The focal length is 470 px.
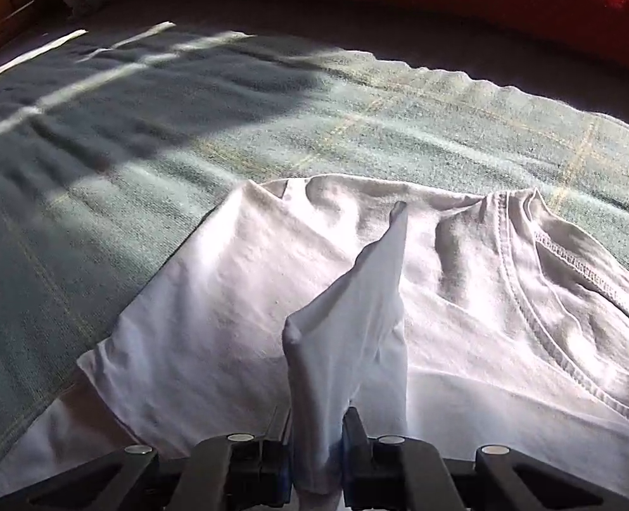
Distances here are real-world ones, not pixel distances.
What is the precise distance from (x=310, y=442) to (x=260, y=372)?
0.11 m

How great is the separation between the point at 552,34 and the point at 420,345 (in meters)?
0.35

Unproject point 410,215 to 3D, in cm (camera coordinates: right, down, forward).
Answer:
(5.4, -2.3, 26.2)

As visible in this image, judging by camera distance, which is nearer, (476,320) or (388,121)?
(476,320)

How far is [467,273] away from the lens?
0.23m

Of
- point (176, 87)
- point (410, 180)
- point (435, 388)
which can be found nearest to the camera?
point (435, 388)

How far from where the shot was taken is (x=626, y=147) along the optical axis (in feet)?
0.93

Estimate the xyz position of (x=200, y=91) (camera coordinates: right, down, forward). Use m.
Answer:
(-0.105, -0.155, 0.415)

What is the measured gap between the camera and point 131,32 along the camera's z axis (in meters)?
0.60

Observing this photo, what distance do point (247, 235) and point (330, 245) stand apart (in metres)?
0.05

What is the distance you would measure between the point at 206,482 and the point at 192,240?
203 millimetres

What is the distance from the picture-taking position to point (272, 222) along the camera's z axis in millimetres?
270

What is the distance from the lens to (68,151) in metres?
0.39

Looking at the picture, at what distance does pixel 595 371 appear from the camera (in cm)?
18.1

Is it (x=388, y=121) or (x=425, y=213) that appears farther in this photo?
(x=388, y=121)

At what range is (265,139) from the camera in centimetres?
34.2

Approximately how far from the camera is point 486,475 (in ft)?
0.25

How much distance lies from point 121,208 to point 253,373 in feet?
0.59

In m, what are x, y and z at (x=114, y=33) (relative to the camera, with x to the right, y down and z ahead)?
(-0.305, -0.351, 0.628)

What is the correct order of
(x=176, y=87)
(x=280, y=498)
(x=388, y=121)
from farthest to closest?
(x=176, y=87), (x=388, y=121), (x=280, y=498)

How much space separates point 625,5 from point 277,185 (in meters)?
0.35

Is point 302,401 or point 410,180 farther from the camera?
point 410,180

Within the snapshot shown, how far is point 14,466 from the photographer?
190 millimetres
